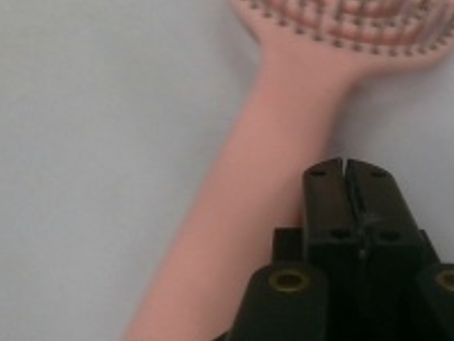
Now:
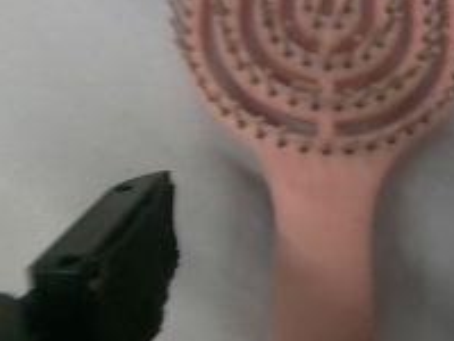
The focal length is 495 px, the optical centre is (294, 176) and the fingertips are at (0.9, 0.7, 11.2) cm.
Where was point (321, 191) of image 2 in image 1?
[303, 61]
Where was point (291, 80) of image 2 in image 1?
out of view
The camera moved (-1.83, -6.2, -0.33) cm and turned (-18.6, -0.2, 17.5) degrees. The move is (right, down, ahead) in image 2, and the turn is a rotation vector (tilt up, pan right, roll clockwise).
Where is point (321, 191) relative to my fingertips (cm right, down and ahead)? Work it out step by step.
Same point in image 1: (303, 61)
Lens distortion: small
With the camera's turn undone = (303, 61) rotated by (18.6, 0.2, -17.5) degrees = (239, -124)
Disparity in y = -124 - 191 = -315 px
Pixels from centre = -124 - 176 = -300 px
Depth = (focal length * move down - pixels from centre * move ahead) / disparity = (495 * (-6.2) - (-300) * (-0.33)) / (-315) = (-3069 - 99) / (-315) = -3168 / (-315) = 10.1 cm
Right of the camera = (x - centre x) * depth / focal length = (321 - 294) * 10.1 / 495 = 0.6 cm
Down from the camera = (y - centre y) * depth / focal length = (191 - 176) * 10.1 / 495 = 0.3 cm
From the fingertips = (right, down, depth) - fingertips = (0.6, 0.3, 10.1) - (0.9, 0.7, 11.2) = (-0.3, -0.4, -1.1) cm
Between the fingers? yes
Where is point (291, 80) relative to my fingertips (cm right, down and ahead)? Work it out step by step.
Same point in image 1: out of view, so can't triangulate
Depth ≈ 11.8 cm
Right of the camera = (x - centre x) * depth / focal length = (291 - 294) * 11.8 / 495 = -0.1 cm
Down from the camera = (y - centre y) * depth / focal length = (80 - 176) * 11.8 / 495 = -2.3 cm
From the fingertips = (right, down, depth) - fingertips = (-0.1, -2.3, 11.8) - (0.9, 0.7, 11.2) = (-1.0, -3.0, 0.6) cm
Between the fingers? no
